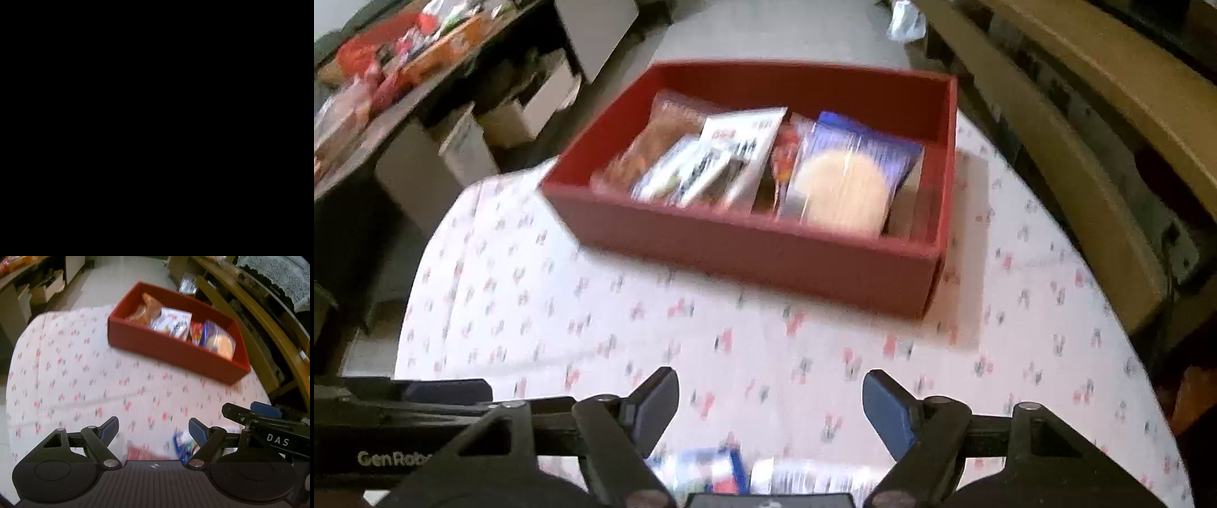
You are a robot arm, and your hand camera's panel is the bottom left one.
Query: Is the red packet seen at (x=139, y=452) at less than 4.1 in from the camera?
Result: No
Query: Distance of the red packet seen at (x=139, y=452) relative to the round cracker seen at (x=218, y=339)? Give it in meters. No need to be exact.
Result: 0.25 m
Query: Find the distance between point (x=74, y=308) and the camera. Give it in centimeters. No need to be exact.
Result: 69 cm
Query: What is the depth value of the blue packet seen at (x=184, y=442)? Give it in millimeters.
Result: 206 mm
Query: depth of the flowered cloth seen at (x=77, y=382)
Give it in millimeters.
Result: 217 mm
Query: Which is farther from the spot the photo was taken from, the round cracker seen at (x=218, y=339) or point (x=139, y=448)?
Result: The round cracker seen at (x=218, y=339)
